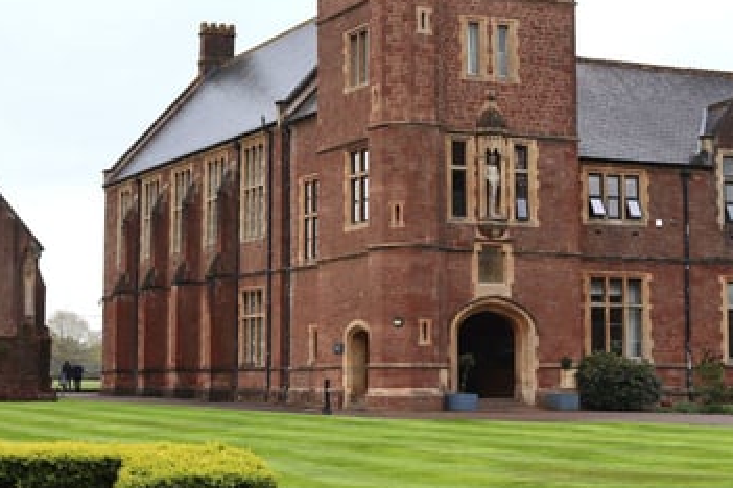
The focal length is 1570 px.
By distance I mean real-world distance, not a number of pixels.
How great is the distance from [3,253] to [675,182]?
113ft

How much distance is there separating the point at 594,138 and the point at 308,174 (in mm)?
9248

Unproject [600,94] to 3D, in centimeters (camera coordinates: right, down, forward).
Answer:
(778, -496, 5210)

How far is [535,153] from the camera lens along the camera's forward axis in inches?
1843

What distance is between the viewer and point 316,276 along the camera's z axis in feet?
163

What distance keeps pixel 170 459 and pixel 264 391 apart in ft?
130

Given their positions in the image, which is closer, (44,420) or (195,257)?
(44,420)

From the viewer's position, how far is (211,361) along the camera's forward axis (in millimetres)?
56736

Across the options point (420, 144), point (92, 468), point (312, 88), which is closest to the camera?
point (92, 468)

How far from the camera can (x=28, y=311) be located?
237 feet

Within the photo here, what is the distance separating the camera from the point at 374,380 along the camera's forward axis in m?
44.6

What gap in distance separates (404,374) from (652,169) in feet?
38.7

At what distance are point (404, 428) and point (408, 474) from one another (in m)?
11.2

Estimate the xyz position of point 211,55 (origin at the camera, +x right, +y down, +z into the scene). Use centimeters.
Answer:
(-709, -866, 7179)

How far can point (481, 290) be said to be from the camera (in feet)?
150

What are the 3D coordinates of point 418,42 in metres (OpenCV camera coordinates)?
(1.50, -5.77, 44.77)

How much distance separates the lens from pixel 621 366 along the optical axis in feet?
153

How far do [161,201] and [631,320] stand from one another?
72.6ft

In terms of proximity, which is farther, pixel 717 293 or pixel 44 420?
pixel 717 293

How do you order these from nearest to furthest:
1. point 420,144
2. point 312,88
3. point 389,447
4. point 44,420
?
point 389,447, point 44,420, point 420,144, point 312,88

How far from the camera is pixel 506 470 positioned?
2173 cm

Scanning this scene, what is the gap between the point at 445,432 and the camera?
30.9 meters

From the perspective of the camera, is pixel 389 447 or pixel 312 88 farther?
pixel 312 88
